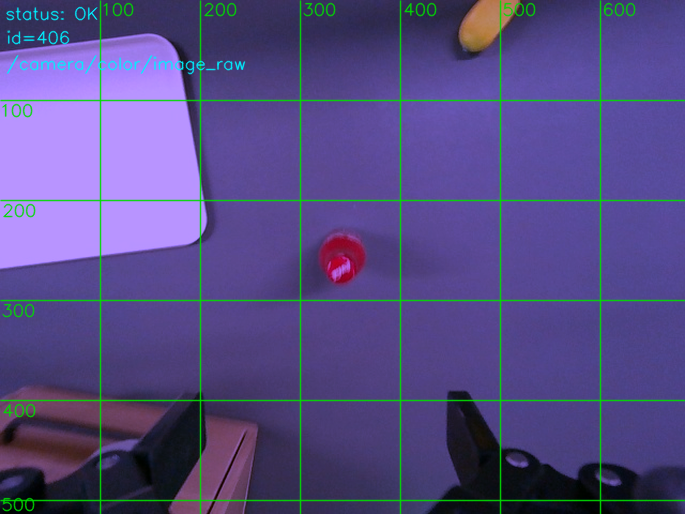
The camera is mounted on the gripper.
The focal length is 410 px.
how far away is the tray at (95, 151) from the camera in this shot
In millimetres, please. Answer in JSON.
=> {"value_mm": 538}
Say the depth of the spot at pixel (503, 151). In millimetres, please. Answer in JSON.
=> {"value_mm": 548}
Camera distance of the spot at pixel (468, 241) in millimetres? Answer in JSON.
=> {"value_mm": 564}
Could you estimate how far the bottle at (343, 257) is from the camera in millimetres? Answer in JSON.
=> {"value_mm": 379}
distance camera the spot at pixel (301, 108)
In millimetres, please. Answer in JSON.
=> {"value_mm": 535}
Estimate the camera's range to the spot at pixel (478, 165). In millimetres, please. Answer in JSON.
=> {"value_mm": 550}
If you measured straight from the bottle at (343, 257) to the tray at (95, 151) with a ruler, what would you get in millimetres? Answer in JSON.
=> {"value_mm": 390}
